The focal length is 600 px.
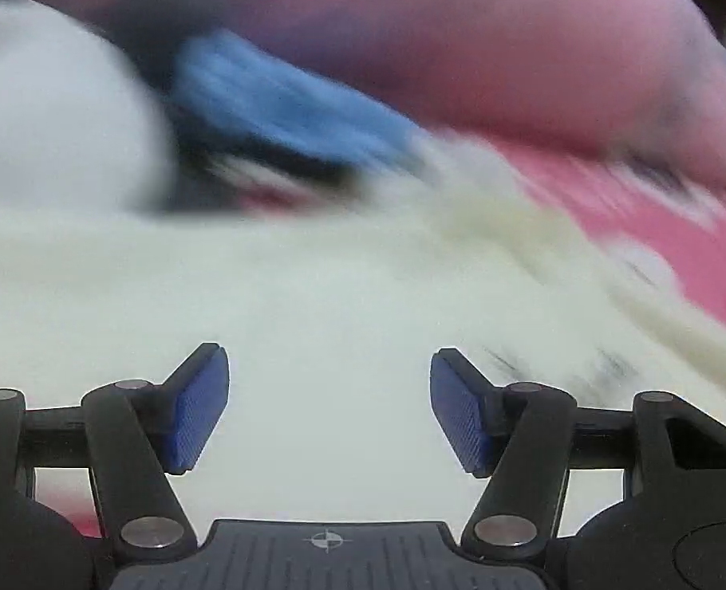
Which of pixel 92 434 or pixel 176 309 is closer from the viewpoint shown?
pixel 92 434

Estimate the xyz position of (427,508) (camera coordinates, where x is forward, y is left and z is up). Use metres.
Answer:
(0.243, -0.028, -0.091)

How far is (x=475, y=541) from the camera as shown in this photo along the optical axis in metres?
0.065

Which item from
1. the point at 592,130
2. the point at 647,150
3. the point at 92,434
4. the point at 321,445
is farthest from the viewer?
the point at 647,150

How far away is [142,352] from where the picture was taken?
0.262 metres

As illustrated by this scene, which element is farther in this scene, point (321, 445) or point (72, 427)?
point (321, 445)

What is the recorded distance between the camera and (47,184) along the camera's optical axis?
0.885 feet

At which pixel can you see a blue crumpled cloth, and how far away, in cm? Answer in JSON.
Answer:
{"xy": [280, 110], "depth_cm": 42.6}

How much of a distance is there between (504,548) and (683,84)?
0.814m

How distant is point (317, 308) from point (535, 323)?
0.149 m

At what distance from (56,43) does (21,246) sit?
5.30 inches

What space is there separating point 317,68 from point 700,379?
1.413 feet

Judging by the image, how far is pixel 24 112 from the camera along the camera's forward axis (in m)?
0.265

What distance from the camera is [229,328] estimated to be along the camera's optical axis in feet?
0.969

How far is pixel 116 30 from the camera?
0.451m

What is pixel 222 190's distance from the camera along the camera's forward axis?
1.253 ft

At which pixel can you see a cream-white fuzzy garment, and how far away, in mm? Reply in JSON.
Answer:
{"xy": [72, 301], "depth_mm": 265}

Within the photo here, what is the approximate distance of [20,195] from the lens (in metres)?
0.257

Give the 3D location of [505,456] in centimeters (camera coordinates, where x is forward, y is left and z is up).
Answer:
(8.3, -2.1, -2.4)
